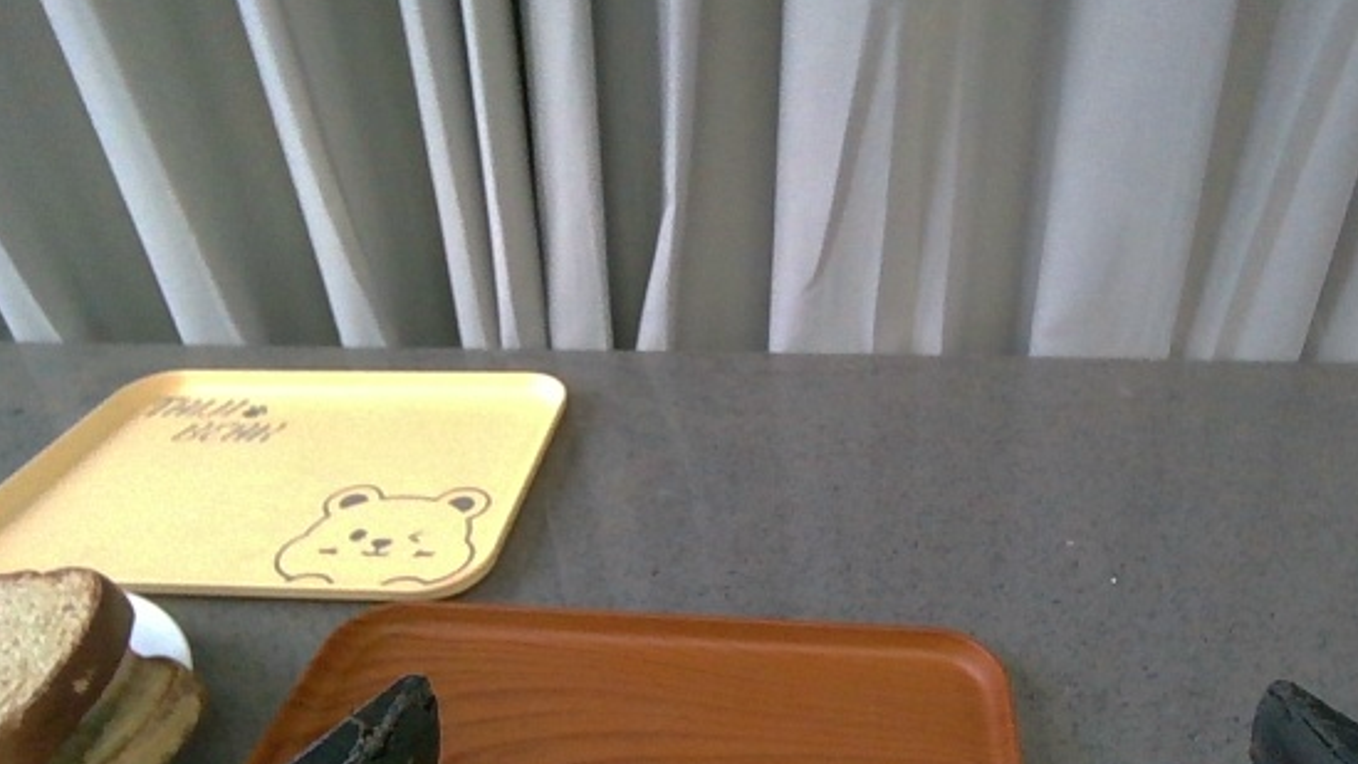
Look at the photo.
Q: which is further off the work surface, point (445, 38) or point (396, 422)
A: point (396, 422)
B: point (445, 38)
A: B
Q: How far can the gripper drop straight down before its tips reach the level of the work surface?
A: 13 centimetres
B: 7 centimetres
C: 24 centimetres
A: C
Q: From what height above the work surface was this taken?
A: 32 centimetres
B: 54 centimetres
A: A
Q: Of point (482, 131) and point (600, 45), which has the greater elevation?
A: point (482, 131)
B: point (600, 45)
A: B
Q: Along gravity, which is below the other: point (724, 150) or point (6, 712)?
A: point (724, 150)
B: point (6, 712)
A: B
